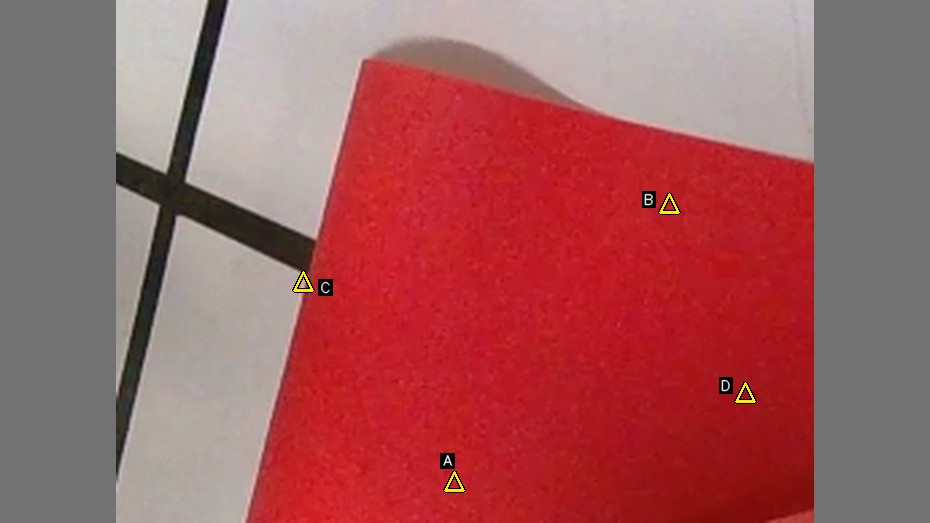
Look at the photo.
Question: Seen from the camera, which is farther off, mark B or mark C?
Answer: Mark C.

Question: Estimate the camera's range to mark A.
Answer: 10.0 centimetres.

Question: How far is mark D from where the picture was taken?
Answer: 8.2 centimetres.

